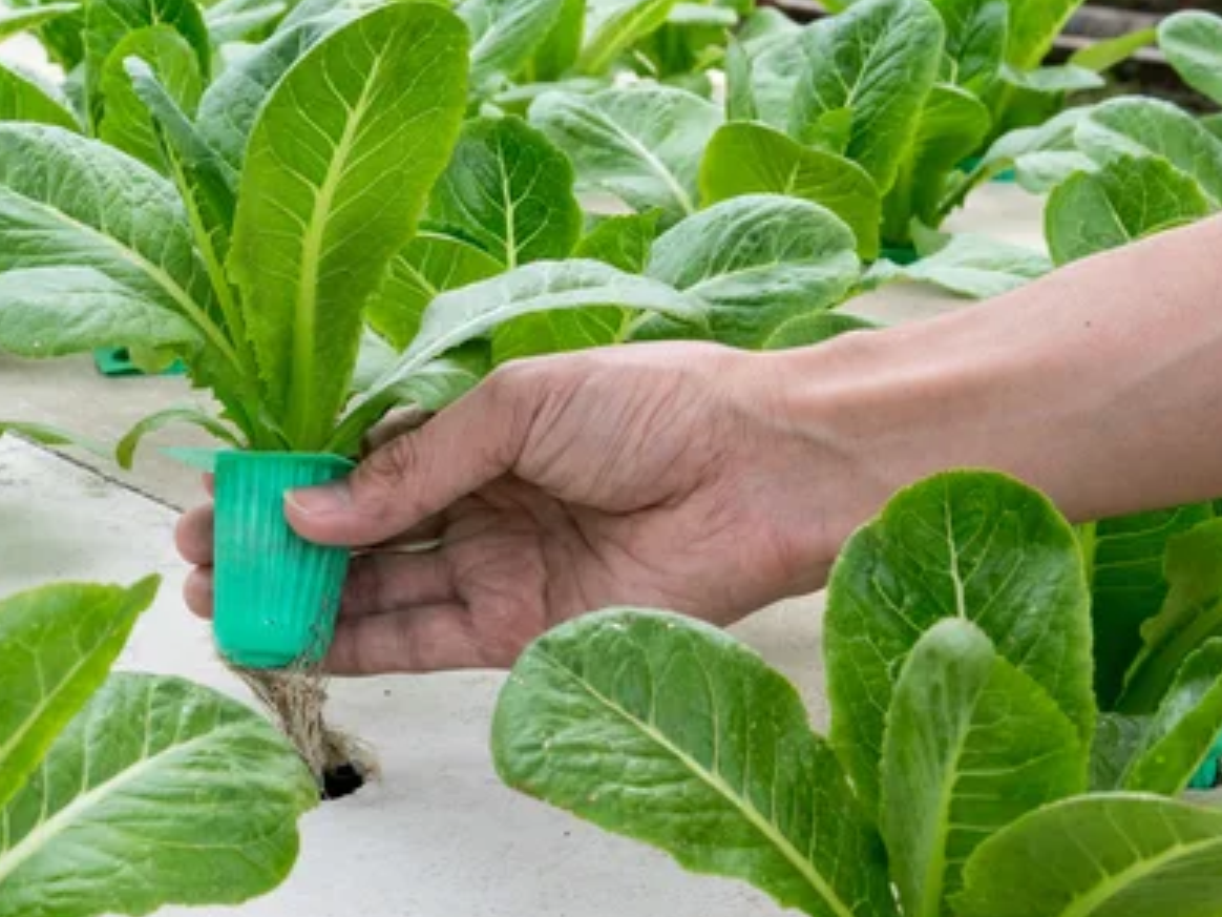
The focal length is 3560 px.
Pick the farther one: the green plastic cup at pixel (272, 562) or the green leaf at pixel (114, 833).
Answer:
The green plastic cup sits farther back.
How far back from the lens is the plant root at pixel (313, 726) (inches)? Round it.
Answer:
The depth is 38 in.
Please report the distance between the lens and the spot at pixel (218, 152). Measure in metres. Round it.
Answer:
It's about 0.96 m away.
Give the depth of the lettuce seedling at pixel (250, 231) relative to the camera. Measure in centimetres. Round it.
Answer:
The depth is 92 cm.
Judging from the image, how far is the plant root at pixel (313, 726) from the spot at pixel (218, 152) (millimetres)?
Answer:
The distance is about 158 mm.
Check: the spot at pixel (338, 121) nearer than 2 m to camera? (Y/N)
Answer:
Y
